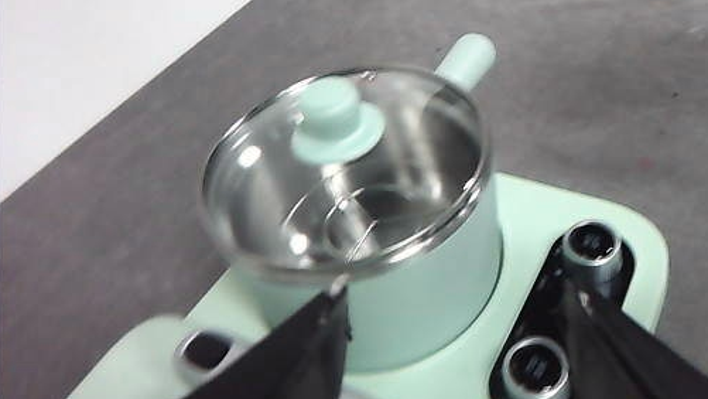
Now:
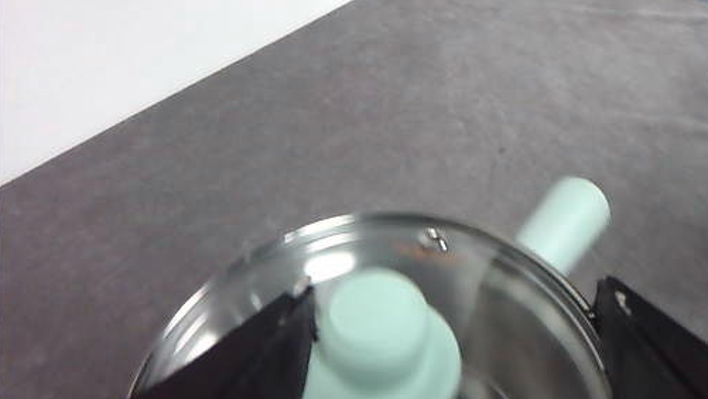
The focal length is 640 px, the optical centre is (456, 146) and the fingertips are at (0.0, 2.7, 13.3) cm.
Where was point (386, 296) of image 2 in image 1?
[333, 85]
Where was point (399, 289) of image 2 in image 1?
[341, 82]
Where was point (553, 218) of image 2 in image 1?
[454, 61]
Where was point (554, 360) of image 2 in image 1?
[452, 134]
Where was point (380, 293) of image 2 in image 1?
[330, 84]
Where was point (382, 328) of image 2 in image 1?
[331, 100]
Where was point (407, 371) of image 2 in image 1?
[351, 124]
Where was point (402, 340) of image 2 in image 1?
[343, 101]
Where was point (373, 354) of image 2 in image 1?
[328, 110]
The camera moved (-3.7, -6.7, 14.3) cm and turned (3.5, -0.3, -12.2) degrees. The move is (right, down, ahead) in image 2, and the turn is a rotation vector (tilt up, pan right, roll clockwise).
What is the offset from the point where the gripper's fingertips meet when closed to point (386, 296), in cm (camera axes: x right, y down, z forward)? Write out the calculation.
Same point in image 1: (333, 85)
Lens distortion: small
Corrected for the turn = (333, 85) rotated by (-3.5, 0.3, 12.2) degrees = (349, 100)
Shift in y = 100 - 296 = -196 px
Pixels from centre = 100 - 146 = -46 px
Depth = (focal length * move down - pixels from centre * move ahead) / shift = (640 * (-6.7) - (-46) * 14.3) / (-196) = (-4288 - (-657.8)) / (-196) = -3630.2 / (-196) = 18.5 cm
Right of the camera = (x - centre x) * depth / focal length = (386 - 456) * 18.5 / 640 = -2.0 cm
Down from the camera = (y - centre y) * depth / focal length = (296 - 146) * 18.5 / 640 = 4.3 cm
From the fingertips = (right, down, depth) - fingertips = (-2.0, 4.3, 18.5) - (0.0, 2.7, 13.3) = (-2.0, 1.6, 5.2) cm
Between the fingers? no
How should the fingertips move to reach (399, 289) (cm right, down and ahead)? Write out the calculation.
Same point in image 1: (341, 82)
Lens distortion: small
Corrected for the turn = (341, 82) rotated by (-3.5, 0.3, 12.2) degrees = (357, 99)
Shift in y = 99 - 289 = -190 px
Pixels from centre = 99 - 146 = -47 px
Depth = (focal length * move down - pixels from centre * move ahead) / shift = (640 * (-6.7) - (-47) * 14.3) / (-190) = (-4288 - (-672.1)) / (-190) = -3615.9 / (-190) = 19.0 cm
Right of the camera = (x - centre x) * depth / focal length = (399 - 456) * 19.0 / 640 = -1.7 cm
Down from the camera = (y - centre y) * depth / focal length = (289 - 146) * 19.0 / 640 = 4.2 cm
From the fingertips = (right, down, depth) - fingertips = (-1.7, 4.2, 19.0) - (0.0, 2.7, 13.3) = (-1.7, 1.5, 5.7) cm
Between the fingers? no
